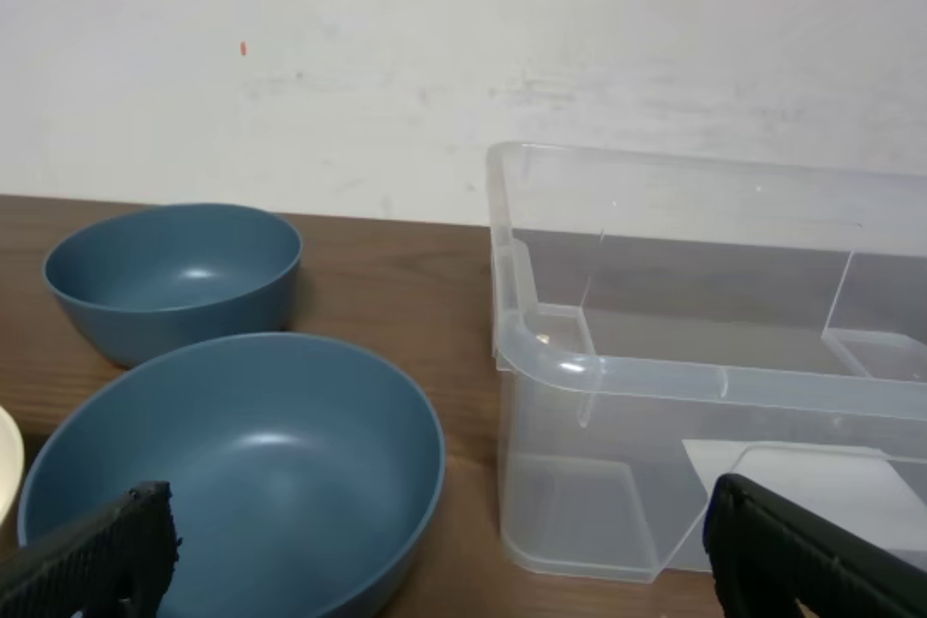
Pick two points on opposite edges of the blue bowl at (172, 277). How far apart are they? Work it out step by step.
Physical size ~ 15.7 cm
Edge pixels: (63, 306), (301, 246)
Apparent size = sqrt((301 - 63)**2 + (306 - 246)**2) = 245 px
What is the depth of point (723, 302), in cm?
45.6
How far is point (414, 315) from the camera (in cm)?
45.7
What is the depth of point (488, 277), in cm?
51.8
